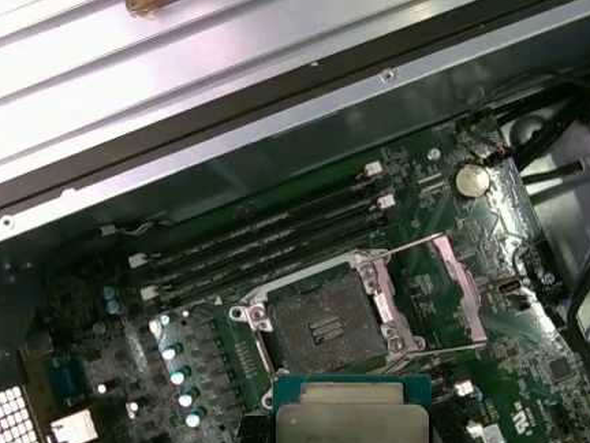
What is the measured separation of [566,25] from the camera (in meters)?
0.18

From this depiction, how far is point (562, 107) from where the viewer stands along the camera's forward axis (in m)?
0.33

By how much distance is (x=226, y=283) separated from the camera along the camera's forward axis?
0.33 meters

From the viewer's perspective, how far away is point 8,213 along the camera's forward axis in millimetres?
187

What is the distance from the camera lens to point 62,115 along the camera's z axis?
36.3 cm

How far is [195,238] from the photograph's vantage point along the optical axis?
1.087 feet

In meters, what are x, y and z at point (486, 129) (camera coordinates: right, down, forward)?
(0.117, -0.056, 0.326)

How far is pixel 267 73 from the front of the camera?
1.167ft

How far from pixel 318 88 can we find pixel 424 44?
0.126 feet

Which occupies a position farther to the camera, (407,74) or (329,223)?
(329,223)

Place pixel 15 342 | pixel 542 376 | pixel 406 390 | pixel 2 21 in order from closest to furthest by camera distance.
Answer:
pixel 406 390, pixel 15 342, pixel 542 376, pixel 2 21

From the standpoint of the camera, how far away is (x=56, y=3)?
371 millimetres

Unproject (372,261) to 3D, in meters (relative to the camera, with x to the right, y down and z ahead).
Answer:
(0.045, 0.024, 0.317)

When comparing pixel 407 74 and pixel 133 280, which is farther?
pixel 133 280

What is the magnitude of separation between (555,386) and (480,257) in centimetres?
8.8

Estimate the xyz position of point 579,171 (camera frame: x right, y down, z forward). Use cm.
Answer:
(18.1, -3.2, 33.5)

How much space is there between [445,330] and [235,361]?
12.7 centimetres

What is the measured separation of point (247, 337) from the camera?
0.33 meters

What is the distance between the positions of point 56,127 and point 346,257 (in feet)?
0.69

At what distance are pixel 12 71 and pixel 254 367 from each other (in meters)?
0.25

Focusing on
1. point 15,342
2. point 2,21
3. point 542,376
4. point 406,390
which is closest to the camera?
point 406,390

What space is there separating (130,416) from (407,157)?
8.91 inches
